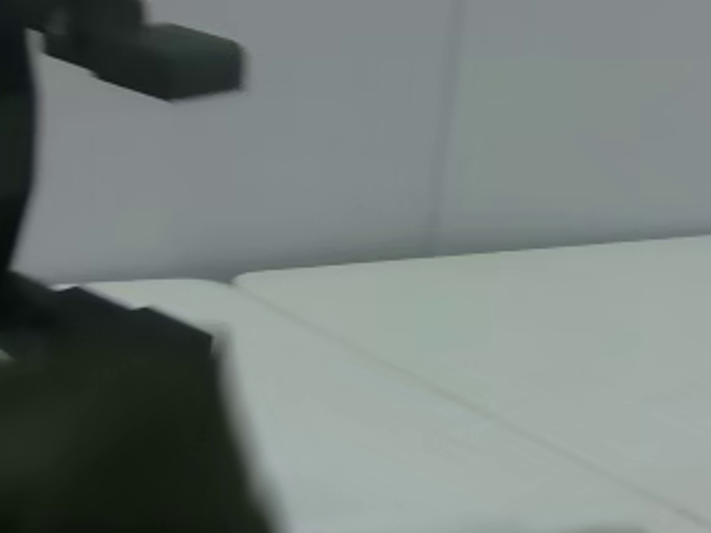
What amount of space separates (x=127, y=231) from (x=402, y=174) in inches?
8.56

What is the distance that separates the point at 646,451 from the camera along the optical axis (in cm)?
65.8

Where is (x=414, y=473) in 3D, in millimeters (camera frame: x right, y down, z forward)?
(25, 89, 610)

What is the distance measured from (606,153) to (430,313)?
30.9 cm

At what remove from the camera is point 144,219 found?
35.88 inches

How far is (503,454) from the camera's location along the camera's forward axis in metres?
0.64

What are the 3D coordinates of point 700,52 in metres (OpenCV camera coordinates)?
(0.277, -0.171, 1.154)

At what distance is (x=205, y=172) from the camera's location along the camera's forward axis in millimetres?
928

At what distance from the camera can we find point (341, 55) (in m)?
0.97

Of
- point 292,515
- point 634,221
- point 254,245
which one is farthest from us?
point 634,221

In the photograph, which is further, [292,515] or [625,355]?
[625,355]

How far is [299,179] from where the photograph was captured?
973 mm

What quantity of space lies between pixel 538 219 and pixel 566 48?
132 mm

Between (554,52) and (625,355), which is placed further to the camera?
(554,52)

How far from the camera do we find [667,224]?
1187mm

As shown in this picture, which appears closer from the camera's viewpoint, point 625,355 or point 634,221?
point 625,355

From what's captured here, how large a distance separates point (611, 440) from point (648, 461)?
0.03 metres

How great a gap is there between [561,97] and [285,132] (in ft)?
0.81

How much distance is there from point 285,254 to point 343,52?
0.14 m

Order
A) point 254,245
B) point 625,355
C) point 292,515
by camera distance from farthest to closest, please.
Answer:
point 254,245 → point 625,355 → point 292,515

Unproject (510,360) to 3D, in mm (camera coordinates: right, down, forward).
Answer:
(87, 53, 796)

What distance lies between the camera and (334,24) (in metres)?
0.96

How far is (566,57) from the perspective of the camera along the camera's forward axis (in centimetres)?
108.0
